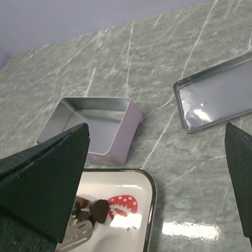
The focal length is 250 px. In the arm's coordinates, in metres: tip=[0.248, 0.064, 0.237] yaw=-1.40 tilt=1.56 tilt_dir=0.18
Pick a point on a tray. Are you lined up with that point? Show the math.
Tray: pixel (147, 203)
Spot straight below the gripper: (236, 220)
Gap right in the image ≈ -0.121 m
Gap up in the image ≈ 0.031 m
Image right, in the arm's axes = (cos(yaw), sin(yaw)) = (cos(-1.40), sin(-1.40)) = (0.170, -0.985)
Image up, in the arm's axes = (-sin(yaw), cos(yaw)) = (0.985, 0.170)
Move = gap right · image right + gap up · image up = -0.121 · (0.170, -0.985) + 0.031 · (0.985, 0.170) = (0.010, 0.124) m
New position = tip + move = (0.248, 0.064) + (0.010, 0.124) = (0.258, 0.188) m
Length of the move = √(0.010² + 0.124²) = 0.124 m
Lined up (within 0.02 m)? 0.124 ≥ 0.02, so no
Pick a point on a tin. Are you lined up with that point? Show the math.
Tin: pixel (93, 122)
Spot straight below the gripper: (236, 220)
Gap right in the image ≈ -0.266 m
Gap up in the image ≈ 0.213 m
Image right, in the arm's axes = (cos(yaw), sin(yaw)) = (cos(-1.40), sin(-1.40)) = (0.170, -0.985)
Image up, in the arm's axes = (-sin(yaw), cos(yaw)) = (0.985, 0.170)
Move = gap right · image right + gap up · image up = -0.266 · (0.170, -0.985) + 0.213 · (0.985, 0.170) = (0.165, 0.298) m
New position = tip + move = (0.248, 0.064) + (0.165, 0.298) = (0.413, 0.362) m
Length of the move = √(0.165² + 0.298²) = 0.341 m
Lined up (within 0.02 m)? 0.341 ≥ 0.02, so no
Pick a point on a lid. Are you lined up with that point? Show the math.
Lid: pixel (236, 89)
Spot straight below the gripper: (236, 220)
Gap right in the image ≈ 0.035 m
Gap up in the image ≈ 0.209 m
Image right, in the arm's axes = (cos(yaw), sin(yaw)) = (cos(-1.40), sin(-1.40)) = (0.170, -0.985)
Image up, in the arm's axes = (-sin(yaw), cos(yaw)) = (0.985, 0.170)
Move = gap right · image right + gap up · image up = 0.035 · (0.170, -0.985) + 0.209 · (0.985, 0.170) = (0.212, 0.001) m
New position = tip + move = (0.248, 0.064) + (0.212, 0.001) = (0.460, 0.065) m
Length of the move = √(0.212² + 0.001²) = 0.212 m
Lined up (within 0.02 m)? 0.212 ≥ 0.02, so no
